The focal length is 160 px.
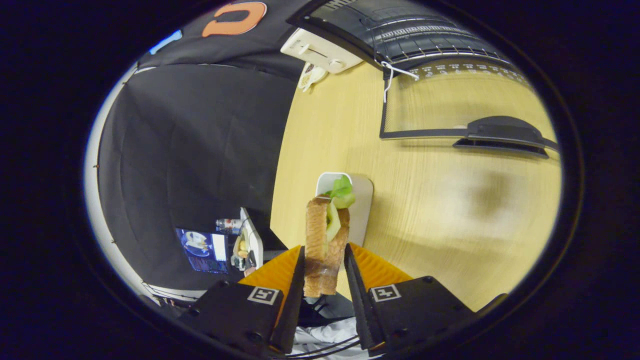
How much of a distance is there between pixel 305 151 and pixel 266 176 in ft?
2.403

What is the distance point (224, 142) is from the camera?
2.581 feet

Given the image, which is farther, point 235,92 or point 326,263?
point 235,92

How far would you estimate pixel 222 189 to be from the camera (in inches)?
35.83

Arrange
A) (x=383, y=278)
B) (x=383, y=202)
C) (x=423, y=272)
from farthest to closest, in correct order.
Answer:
(x=383, y=202) → (x=423, y=272) → (x=383, y=278)

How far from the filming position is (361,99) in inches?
9.31

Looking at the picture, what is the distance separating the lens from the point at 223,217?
971 mm

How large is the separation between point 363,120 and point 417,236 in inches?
8.01

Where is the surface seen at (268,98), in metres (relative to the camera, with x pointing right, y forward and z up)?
(-0.297, 0.723, 0.540)

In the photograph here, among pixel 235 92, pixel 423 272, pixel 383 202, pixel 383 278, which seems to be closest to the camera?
pixel 383 278

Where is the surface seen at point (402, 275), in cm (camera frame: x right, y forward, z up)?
(4.9, 7.9, -6.4)

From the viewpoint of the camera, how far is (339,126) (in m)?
0.280

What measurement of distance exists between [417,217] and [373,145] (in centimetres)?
12.6

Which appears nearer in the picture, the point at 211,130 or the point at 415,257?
the point at 415,257

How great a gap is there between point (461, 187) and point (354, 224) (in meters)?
0.134

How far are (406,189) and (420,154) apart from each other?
0.050 m

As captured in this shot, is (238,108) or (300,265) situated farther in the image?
(238,108)

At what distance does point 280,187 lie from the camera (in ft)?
1.611

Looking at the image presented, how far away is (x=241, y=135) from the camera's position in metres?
0.809

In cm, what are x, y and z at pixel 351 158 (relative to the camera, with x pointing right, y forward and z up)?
(4.2, 25.2, 5.0)

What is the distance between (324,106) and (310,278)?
1.191ft

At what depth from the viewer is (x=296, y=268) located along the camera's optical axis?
99 millimetres

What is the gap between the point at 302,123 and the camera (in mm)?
413
